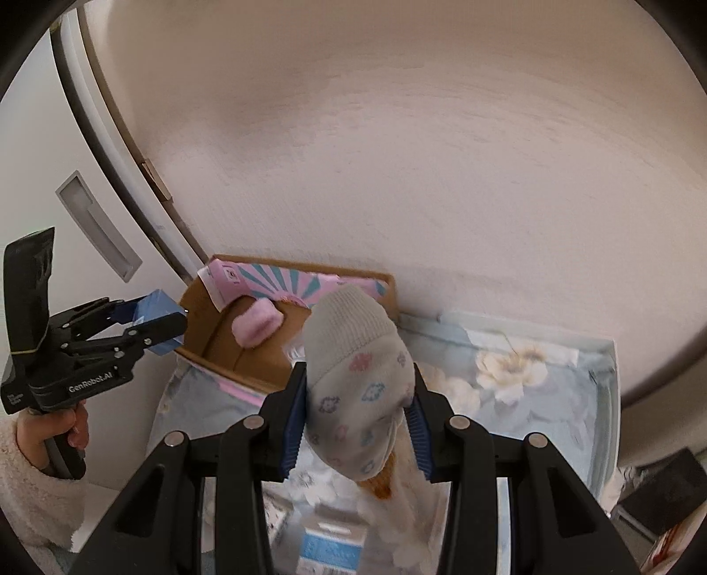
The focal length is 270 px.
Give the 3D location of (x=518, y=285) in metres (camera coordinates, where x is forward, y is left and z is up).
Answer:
(0.280, -0.192, 0.011)

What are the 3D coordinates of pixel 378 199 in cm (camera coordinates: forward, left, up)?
(26.0, -2.4, 9.5)

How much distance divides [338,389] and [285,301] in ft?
1.17

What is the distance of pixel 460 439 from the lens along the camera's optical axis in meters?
0.07

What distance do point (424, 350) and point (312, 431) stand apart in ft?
0.90

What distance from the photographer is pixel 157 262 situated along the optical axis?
0.40m

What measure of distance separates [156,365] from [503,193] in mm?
575

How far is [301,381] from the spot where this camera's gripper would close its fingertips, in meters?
0.04

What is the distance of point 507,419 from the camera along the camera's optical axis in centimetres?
26.8

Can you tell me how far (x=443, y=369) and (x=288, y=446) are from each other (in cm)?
29.2

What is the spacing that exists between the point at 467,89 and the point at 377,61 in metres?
0.07

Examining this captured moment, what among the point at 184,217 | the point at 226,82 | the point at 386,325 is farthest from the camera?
the point at 184,217

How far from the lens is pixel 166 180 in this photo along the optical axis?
32.9 centimetres

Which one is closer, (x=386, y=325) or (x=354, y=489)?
(x=386, y=325)

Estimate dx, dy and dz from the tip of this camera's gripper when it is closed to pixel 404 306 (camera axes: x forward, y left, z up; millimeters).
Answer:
(247, -69, 21)

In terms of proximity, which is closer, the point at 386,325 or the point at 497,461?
the point at 497,461

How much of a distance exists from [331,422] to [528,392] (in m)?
0.31

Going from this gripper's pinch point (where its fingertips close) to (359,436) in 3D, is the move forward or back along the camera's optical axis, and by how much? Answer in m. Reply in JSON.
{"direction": "back", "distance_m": 0.041}

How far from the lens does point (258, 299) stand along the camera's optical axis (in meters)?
0.46

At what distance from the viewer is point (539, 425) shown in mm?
251

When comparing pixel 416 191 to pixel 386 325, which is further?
pixel 416 191

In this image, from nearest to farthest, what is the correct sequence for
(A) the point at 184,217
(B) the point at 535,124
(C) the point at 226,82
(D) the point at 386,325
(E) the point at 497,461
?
(E) the point at 497,461
(D) the point at 386,325
(B) the point at 535,124
(C) the point at 226,82
(A) the point at 184,217

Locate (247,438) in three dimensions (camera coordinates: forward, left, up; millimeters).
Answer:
(66, 31, -41)

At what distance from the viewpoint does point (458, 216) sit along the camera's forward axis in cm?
24.5

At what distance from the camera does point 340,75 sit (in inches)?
6.69

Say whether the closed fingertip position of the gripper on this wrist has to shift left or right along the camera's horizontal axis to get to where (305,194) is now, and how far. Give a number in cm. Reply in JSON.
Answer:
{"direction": "left", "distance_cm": 5.5}

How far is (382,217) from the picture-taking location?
0.905 ft
